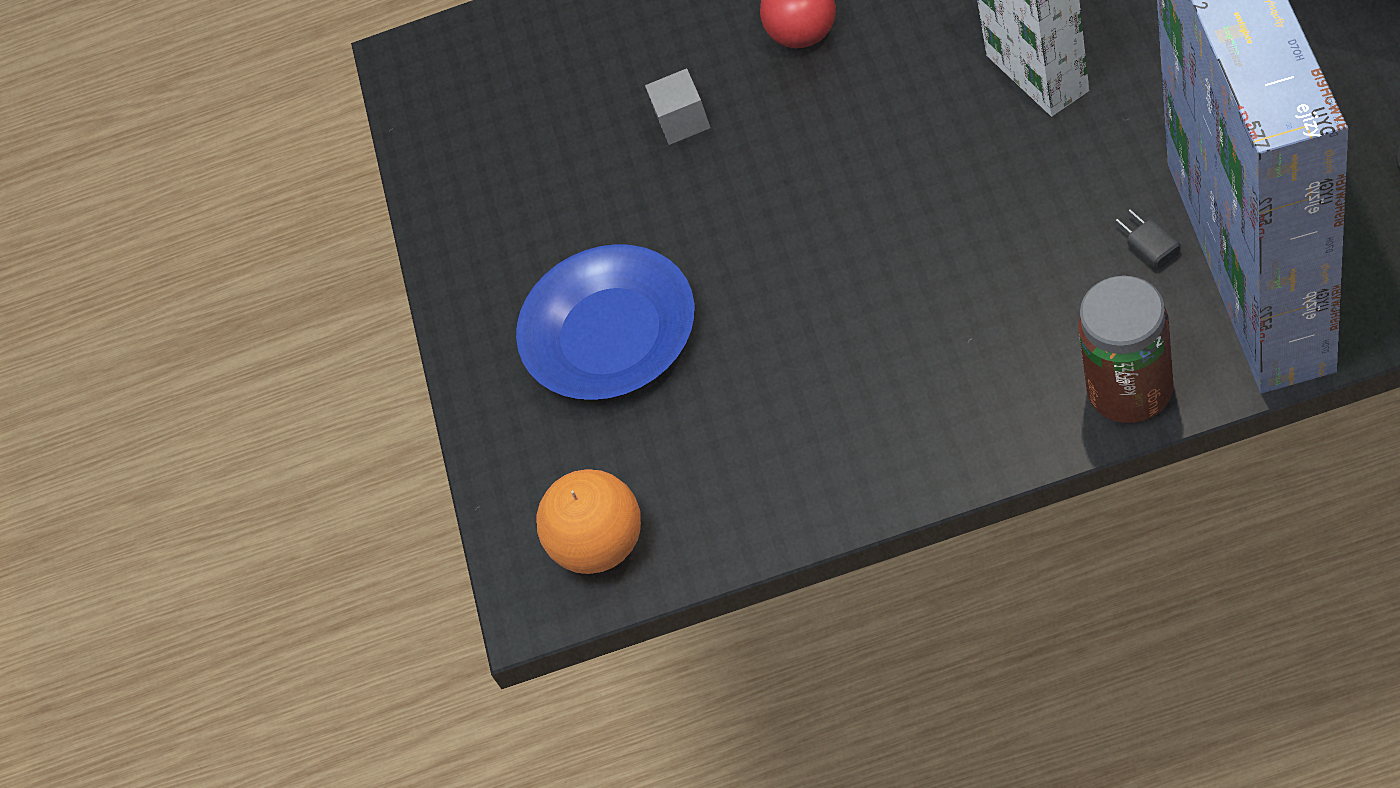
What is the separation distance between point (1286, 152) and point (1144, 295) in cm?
19.7

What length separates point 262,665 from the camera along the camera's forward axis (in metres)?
2.646

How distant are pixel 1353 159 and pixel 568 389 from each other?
2.059 ft

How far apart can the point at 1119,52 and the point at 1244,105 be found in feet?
1.378

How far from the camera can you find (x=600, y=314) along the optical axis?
5.773 ft

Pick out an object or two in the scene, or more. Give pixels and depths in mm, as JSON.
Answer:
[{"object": "plate", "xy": [605, 322], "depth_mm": 1754}, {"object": "jar", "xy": [1126, 349], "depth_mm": 1524}]

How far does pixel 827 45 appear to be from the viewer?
1857 mm

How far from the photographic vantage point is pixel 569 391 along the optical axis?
171.1 centimetres

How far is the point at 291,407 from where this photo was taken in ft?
9.302

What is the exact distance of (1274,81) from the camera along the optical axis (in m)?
1.382

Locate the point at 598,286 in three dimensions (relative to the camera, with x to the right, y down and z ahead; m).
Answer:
(-0.082, -0.086, 1.772)

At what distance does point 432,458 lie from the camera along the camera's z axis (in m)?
2.747

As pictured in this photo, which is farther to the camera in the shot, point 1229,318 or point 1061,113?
point 1061,113

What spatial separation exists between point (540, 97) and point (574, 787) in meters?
0.906

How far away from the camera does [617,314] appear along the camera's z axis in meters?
1.756

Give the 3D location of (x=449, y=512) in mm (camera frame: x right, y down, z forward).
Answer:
(-307, 145, 2700)

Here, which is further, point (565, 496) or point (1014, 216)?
point (1014, 216)

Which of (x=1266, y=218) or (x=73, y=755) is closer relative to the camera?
(x=1266, y=218)
